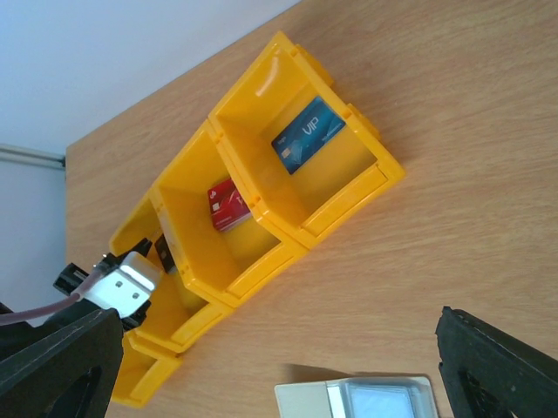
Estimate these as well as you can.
Input: Supposing the image were spun a quarter turn four times, would the thin credit card located at column 316, row 125 lie to the right or left of the red card located at column 227, row 205?
Output: right
Input: Putting the thin credit card located at column 316, row 125 and the red card located at column 227, row 205 in a lunchbox without changing their sideways order in the image, on which side does the red card located at column 227, row 205 end up: left or right?
Output: left
